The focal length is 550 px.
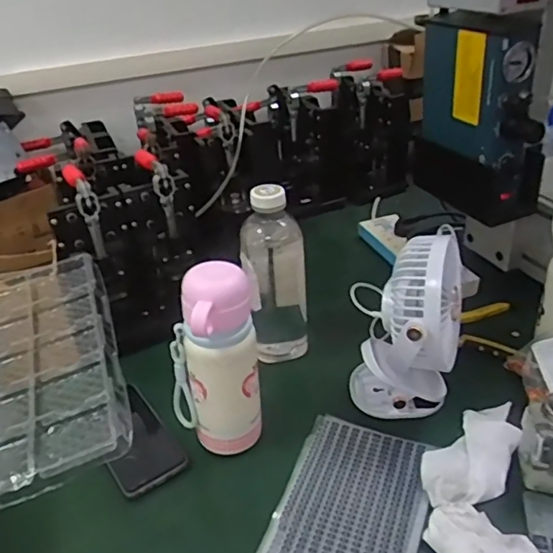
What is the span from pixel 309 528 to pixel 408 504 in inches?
3.96

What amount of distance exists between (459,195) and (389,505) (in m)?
0.471

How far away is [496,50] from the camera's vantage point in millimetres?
659

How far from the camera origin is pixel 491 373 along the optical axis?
2.227 ft

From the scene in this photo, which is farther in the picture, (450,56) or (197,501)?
(450,56)

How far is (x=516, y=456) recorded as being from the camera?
1.915ft

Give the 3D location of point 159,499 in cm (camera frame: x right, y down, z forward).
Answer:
(-12.2, 23.2, 57.5)

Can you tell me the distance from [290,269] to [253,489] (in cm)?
26.7

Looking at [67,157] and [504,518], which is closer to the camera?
[504,518]

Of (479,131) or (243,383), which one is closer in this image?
(243,383)

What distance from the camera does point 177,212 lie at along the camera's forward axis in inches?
31.63

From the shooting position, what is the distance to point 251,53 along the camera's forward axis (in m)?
0.996

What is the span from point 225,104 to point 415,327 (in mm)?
751

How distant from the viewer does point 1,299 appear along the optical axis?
0.665m

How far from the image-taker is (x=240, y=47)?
0.998 meters

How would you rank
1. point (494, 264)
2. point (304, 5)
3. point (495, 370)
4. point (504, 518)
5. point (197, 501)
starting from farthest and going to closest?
point (304, 5)
point (494, 264)
point (495, 370)
point (197, 501)
point (504, 518)

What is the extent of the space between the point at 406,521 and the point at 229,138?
2.081 ft

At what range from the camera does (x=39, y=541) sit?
0.542m

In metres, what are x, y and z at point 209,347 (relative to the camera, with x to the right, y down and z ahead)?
(-0.065, 0.069, 0.535)

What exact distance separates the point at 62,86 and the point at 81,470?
813 millimetres

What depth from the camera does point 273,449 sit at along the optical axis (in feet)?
2.219

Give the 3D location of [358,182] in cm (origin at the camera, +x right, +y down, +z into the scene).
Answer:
(18.0, -20.8, 121.7)

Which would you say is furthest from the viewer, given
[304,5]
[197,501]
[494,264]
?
[304,5]
